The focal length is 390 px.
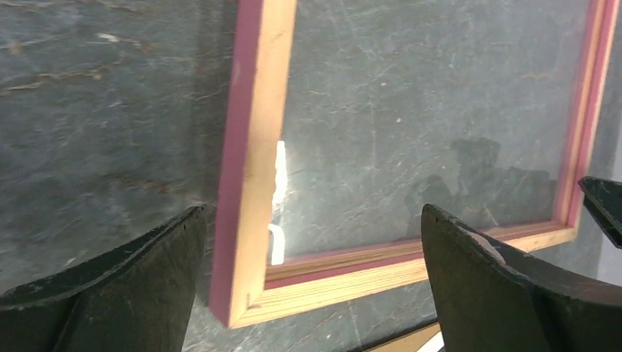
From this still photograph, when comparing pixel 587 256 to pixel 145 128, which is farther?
pixel 587 256

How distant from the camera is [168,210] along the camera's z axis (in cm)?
15.5

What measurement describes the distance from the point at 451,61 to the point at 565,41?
0.211 metres

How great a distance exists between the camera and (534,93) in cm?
35.1

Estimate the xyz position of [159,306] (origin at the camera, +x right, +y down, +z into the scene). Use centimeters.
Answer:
(-4.1, 3.5, 10.6)

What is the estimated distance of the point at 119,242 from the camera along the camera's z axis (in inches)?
5.73

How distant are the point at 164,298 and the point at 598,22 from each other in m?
0.513

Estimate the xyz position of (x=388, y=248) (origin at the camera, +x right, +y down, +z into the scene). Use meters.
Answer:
(0.049, 0.046, 0.245)

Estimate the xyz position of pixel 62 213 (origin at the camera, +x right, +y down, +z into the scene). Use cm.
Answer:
(-8.4, 1.3, 13.2)

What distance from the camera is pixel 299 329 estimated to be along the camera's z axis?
210mm

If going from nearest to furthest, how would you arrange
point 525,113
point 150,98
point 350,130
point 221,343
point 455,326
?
point 455,326, point 150,98, point 221,343, point 350,130, point 525,113

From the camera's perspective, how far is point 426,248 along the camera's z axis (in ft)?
0.461

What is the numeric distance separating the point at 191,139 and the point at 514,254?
121mm

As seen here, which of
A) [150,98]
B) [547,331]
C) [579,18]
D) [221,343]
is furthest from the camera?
[579,18]

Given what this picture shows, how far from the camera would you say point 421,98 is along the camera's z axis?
245mm

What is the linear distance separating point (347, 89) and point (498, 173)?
195 mm

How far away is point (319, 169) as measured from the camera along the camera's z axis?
201mm

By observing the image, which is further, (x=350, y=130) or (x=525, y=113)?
(x=525, y=113)

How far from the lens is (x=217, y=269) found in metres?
0.166

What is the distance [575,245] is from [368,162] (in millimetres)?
438

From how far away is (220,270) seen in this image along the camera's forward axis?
0.164 metres

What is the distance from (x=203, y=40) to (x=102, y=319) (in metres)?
0.110

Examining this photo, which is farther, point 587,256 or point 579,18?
point 587,256
